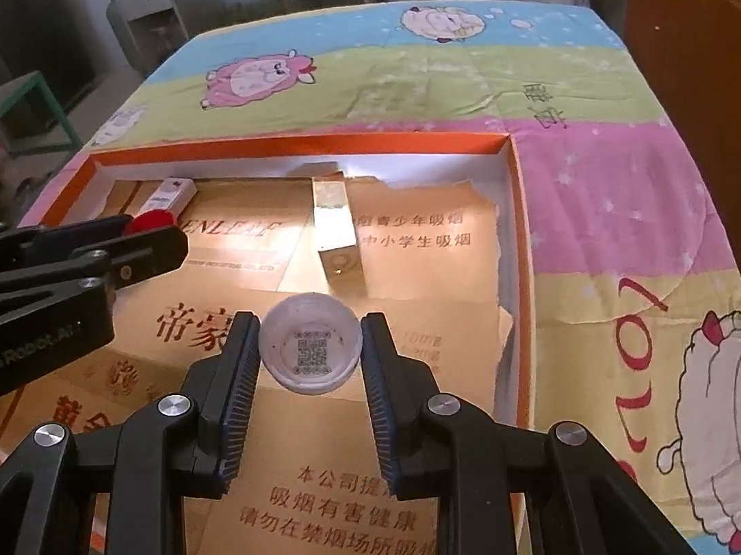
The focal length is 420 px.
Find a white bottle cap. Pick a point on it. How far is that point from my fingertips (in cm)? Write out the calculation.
Where the fingertips would meet: pixel (317, 331), depth ≈ 12.9 cm
White bottle cap: pixel (311, 337), depth ≈ 11.3 cm
Ahead = object depth - fingertip depth = 11.3 - 12.9 = -1.6 cm
Right of the fingertips ≈ -0.2 cm
Down from the fingertips ≈ -0.3 cm
Distance = sqrt(ahead^2 + right^2 + down^2) = sqrt((-1.6)^2 + (-0.2)^2 + (-0.3)^2) = 1.6 cm
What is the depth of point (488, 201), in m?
0.205
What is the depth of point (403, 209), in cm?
22.2
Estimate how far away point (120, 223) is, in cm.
18.4
